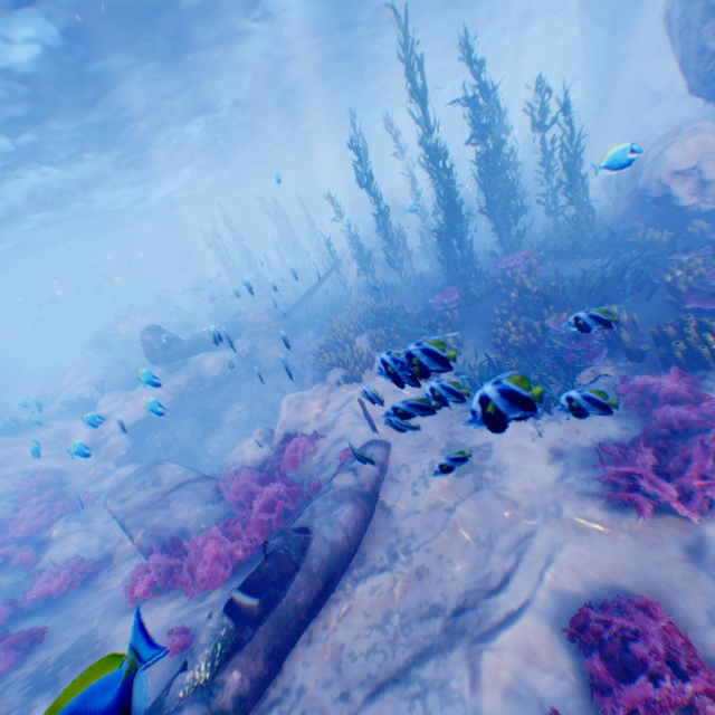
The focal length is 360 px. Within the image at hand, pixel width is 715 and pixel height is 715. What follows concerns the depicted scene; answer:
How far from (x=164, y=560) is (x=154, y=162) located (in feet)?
94.5

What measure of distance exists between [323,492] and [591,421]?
5.23 metres

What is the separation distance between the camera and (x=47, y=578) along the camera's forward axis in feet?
28.1

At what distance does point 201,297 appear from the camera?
4862cm

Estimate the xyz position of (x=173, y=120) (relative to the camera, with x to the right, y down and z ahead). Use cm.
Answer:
(-1051, -1358, 2045)

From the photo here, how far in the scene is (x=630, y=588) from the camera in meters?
4.31

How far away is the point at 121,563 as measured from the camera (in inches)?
335

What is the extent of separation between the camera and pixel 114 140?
19734 mm

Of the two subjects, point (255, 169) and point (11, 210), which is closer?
point (11, 210)

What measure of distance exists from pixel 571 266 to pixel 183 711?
12.7 m

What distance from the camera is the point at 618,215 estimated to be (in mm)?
12062

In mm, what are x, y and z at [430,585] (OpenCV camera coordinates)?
(1067, 3330, 5211)

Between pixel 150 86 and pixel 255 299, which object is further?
pixel 255 299

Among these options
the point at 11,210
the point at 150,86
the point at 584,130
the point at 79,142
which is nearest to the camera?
the point at 150,86

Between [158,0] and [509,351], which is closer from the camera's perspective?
[509,351]

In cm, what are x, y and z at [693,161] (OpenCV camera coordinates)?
(906, -529, 965)

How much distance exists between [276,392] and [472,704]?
15641 millimetres

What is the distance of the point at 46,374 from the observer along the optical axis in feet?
103

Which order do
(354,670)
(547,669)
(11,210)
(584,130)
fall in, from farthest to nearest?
(584,130), (11,210), (354,670), (547,669)

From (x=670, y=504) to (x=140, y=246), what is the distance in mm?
85152

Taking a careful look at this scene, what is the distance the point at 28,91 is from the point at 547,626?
20.9 m

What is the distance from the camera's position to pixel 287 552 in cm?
526

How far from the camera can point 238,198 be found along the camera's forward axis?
6369 cm
